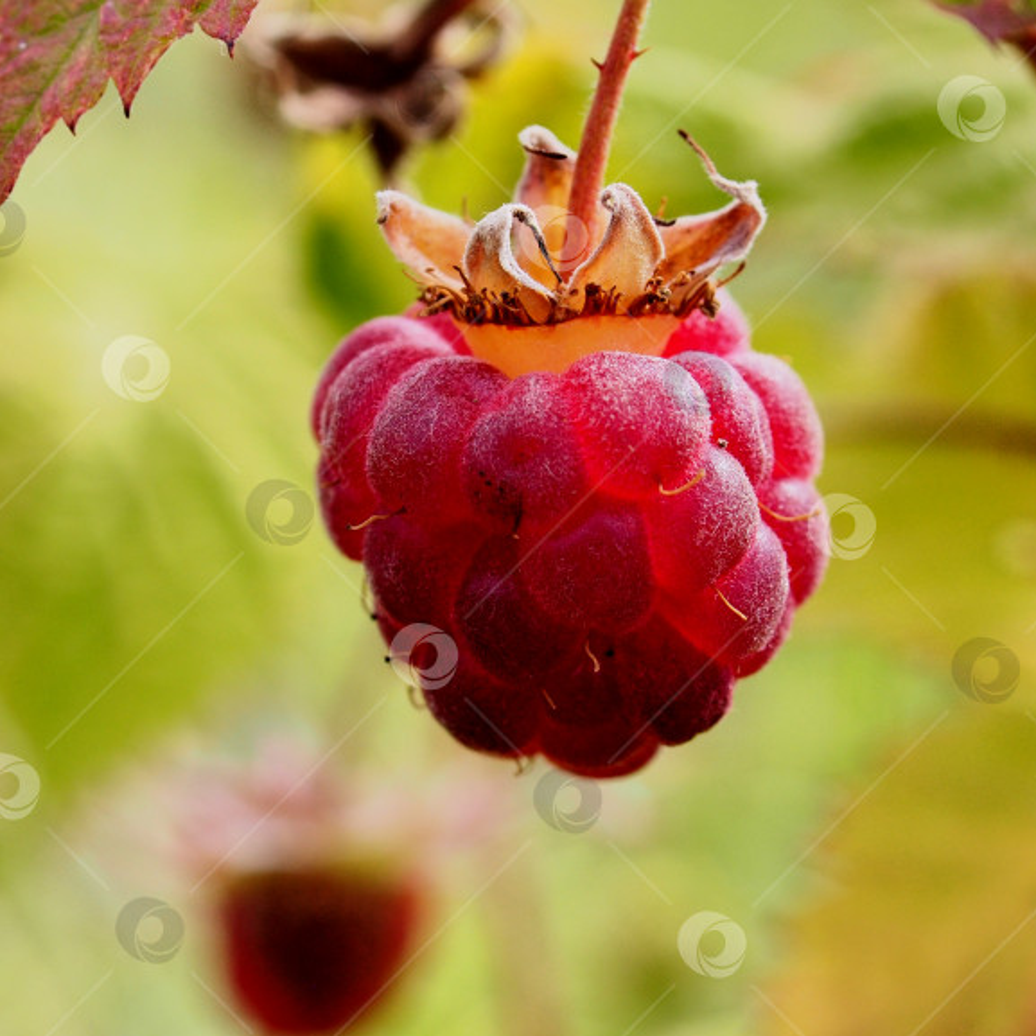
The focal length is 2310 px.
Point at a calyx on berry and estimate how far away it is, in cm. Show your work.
Location: (570, 248)
Edges: (390, 248), (753, 241)
Size in pixels = √((753 − 390)² + (248 − 241)²) = 363 px
True size ≈ 1.4 cm
Depth = focal length × true size ÷ size in pixels = 2310 × 1.4 ÷ 363 = 8.9 cm
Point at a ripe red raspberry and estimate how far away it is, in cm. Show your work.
Location: (573, 474)
Edges: (525, 135), (622, 771)
Size in pixels = √((622 − 525)² + (771 − 135)²) = 643 px
True size ≈ 2.4 cm
Depth = focal length × true size ÷ size in pixels = 2310 × 2.4 ÷ 643 = 8.6 cm
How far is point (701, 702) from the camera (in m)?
0.088
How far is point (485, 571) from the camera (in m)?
0.087
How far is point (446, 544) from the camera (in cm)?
8.7
